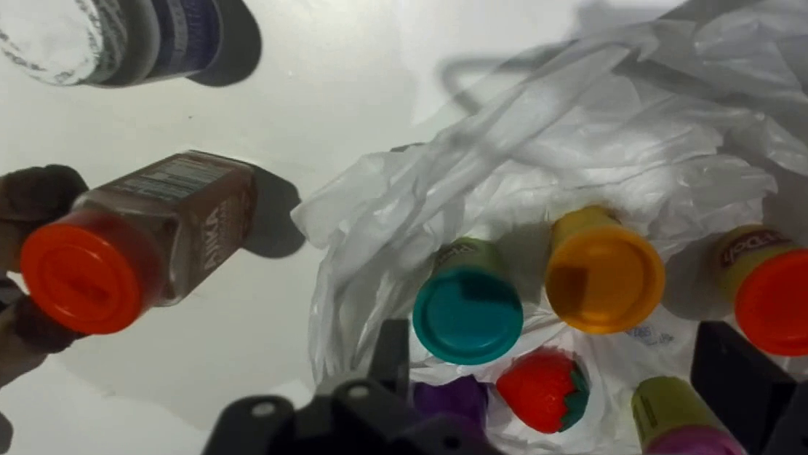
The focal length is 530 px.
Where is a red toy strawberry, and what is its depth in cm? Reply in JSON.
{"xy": [541, 389], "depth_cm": 27.7}
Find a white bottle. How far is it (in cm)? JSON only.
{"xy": [181, 36], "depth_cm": 21.4}
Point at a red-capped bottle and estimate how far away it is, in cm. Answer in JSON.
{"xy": [195, 218], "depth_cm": 21.9}
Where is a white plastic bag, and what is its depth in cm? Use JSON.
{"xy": [625, 130], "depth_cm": 24.3}
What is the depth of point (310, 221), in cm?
24.8
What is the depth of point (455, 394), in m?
0.296
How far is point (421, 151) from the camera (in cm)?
21.4
